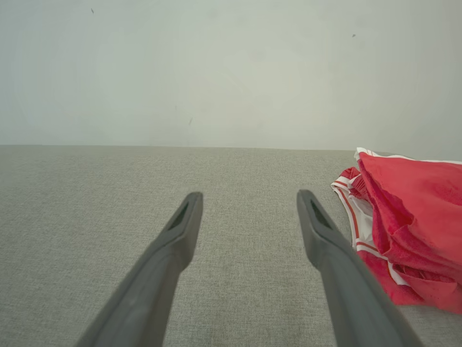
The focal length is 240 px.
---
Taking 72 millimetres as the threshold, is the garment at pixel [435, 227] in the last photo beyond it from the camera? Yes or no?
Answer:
Yes
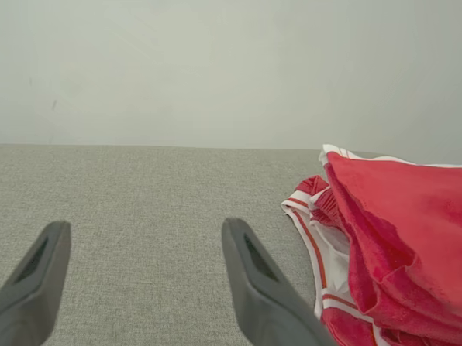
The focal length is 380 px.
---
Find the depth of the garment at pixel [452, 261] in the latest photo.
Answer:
209 millimetres
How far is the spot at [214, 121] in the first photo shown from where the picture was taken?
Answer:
633 millimetres
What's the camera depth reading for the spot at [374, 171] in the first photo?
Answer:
220 millimetres
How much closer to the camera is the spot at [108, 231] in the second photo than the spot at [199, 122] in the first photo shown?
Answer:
356 millimetres
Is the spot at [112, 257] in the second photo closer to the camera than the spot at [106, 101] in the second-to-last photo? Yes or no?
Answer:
Yes
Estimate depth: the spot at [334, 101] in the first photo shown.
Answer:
573 millimetres
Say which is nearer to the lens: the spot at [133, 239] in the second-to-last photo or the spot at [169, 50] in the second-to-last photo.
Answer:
The spot at [133, 239] in the second-to-last photo
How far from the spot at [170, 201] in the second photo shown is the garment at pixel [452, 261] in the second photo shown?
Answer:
208 millimetres
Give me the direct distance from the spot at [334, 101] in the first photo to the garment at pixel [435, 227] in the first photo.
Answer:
479 millimetres
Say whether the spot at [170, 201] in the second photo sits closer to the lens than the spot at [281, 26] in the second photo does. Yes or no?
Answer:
Yes
